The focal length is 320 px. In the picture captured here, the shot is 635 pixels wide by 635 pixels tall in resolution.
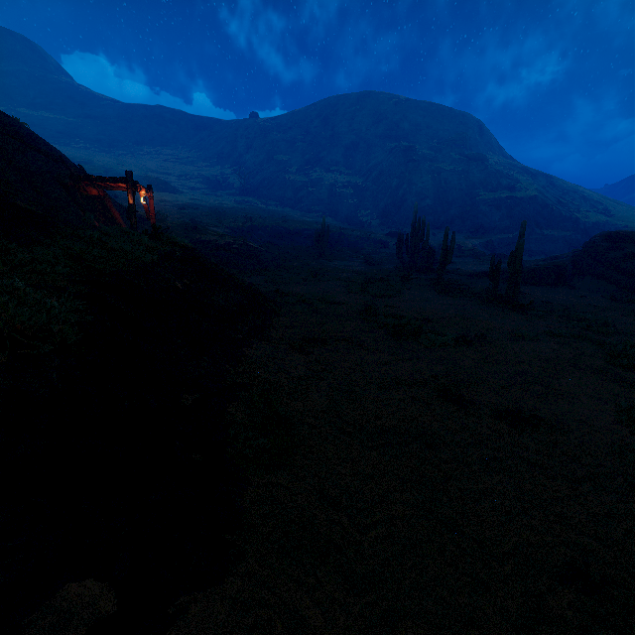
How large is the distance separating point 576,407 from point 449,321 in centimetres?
599

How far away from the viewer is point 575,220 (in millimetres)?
50062

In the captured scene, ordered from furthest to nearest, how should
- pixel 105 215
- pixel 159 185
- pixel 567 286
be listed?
pixel 159 185 > pixel 567 286 > pixel 105 215

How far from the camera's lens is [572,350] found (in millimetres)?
9453

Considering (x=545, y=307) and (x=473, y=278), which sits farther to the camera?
(x=473, y=278)

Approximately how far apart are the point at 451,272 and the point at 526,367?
18944 millimetres

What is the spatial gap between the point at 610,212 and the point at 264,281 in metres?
73.6

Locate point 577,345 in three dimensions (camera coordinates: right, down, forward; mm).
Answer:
(8113, 881, 9891)

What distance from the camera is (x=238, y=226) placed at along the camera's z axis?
114ft

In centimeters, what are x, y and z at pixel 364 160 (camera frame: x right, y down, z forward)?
(1160, -3870, 7812)

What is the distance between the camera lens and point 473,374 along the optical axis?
7.55 meters

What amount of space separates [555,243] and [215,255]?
48876 millimetres

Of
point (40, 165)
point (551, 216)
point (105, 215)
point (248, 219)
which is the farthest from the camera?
point (551, 216)

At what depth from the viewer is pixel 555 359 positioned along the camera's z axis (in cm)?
869

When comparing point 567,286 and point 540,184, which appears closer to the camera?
point 567,286

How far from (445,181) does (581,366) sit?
61302 millimetres

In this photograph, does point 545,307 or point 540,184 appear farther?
point 540,184

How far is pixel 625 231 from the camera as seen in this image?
22.8m

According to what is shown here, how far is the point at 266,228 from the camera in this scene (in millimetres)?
37562

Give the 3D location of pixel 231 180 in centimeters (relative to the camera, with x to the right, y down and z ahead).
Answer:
(-2083, -3335, 7706)

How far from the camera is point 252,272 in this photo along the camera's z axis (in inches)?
874

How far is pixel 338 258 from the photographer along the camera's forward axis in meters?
33.1

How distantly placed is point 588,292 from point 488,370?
54.4 ft
